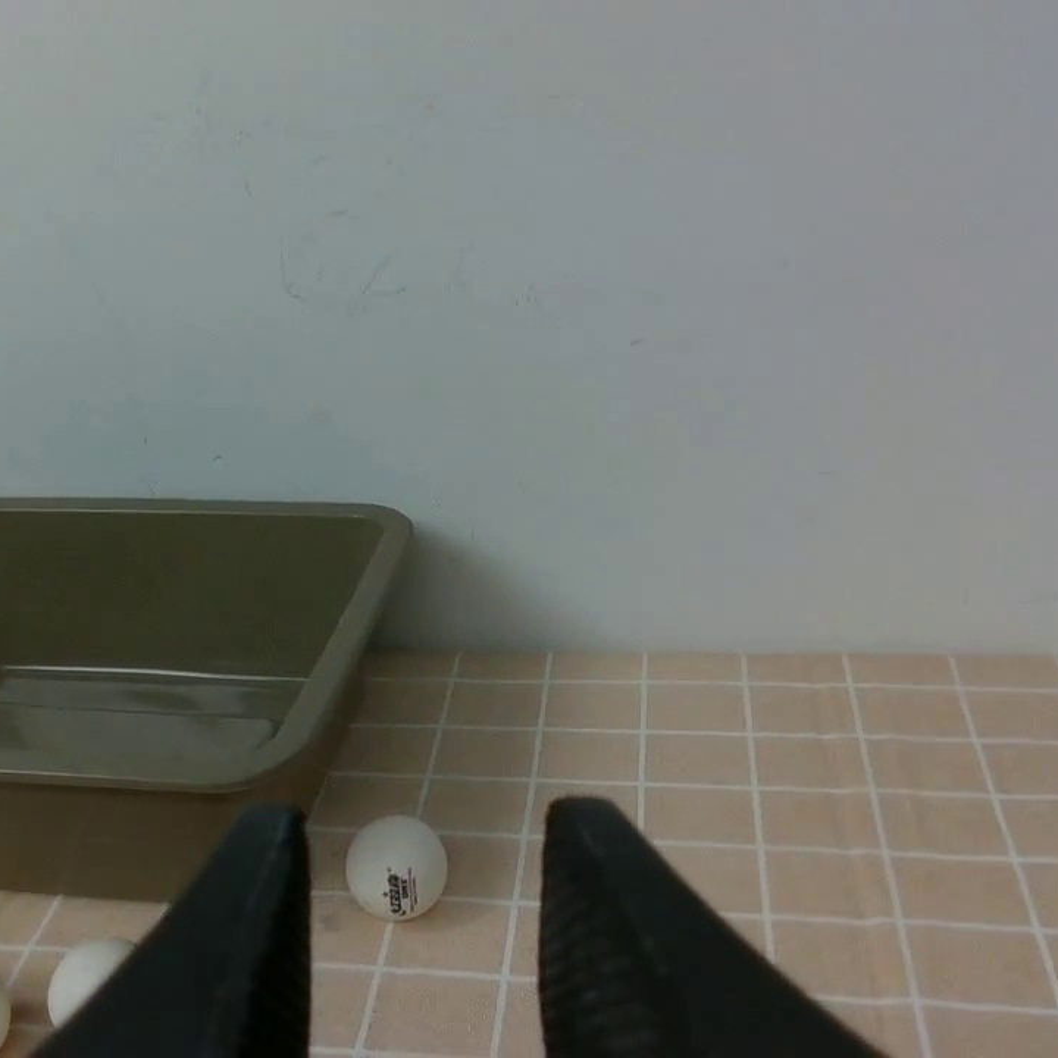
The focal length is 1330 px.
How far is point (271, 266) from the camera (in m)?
0.627
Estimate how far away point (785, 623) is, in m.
0.666
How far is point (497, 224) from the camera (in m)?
0.597
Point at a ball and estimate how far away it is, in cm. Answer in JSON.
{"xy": [397, 854], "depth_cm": 51.2}
